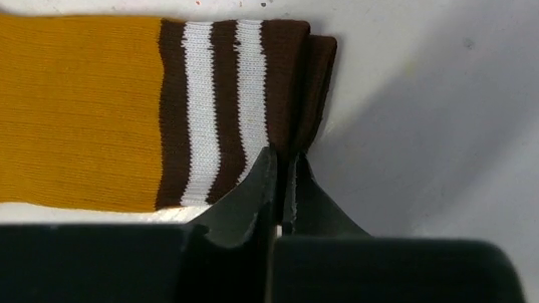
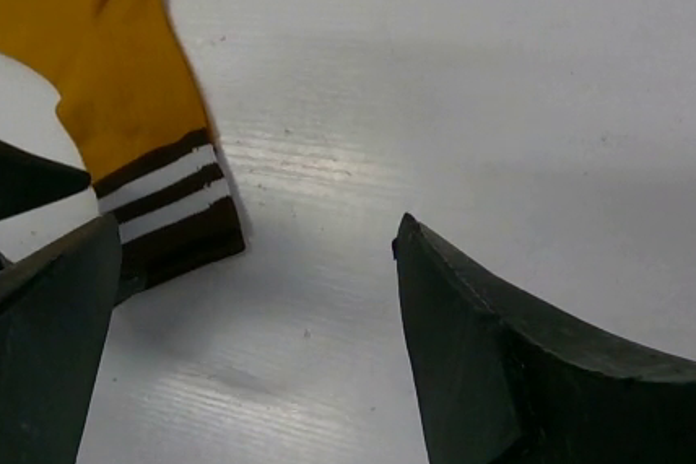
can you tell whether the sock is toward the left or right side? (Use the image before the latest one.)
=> left
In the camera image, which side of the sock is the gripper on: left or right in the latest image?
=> right
